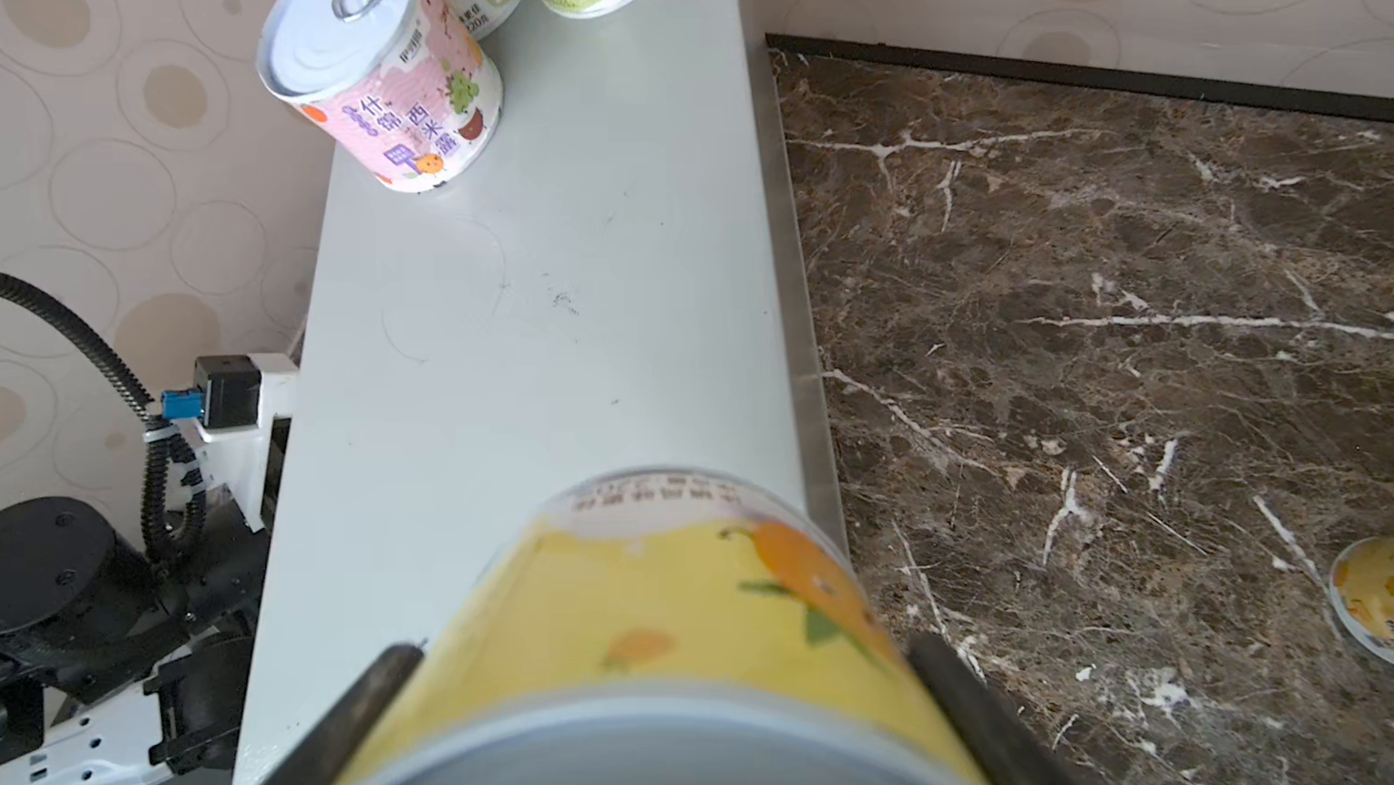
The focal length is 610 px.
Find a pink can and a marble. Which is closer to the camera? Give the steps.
Pink can: pixel (371, 59), depth ≈ 22.3 cm
Marble: pixel (1179, 344), depth ≈ 47.1 cm
Depths: 22.3 < 47.1
Answer: pink can
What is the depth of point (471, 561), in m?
0.21
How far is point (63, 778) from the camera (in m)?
0.43
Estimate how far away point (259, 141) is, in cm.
72.8
